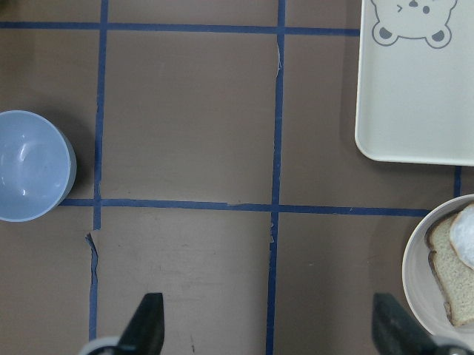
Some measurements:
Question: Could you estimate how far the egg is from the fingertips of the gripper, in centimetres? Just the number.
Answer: 38.4

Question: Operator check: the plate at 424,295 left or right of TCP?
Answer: right

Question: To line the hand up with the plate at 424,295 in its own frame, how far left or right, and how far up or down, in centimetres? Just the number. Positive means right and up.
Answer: [23.1, -12.7]

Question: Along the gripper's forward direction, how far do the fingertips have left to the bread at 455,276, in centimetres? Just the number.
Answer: 27.1

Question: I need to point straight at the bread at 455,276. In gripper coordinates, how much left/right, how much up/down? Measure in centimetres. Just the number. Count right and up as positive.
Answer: [26.6, -9.9]

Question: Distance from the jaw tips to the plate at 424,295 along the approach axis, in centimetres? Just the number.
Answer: 27.8

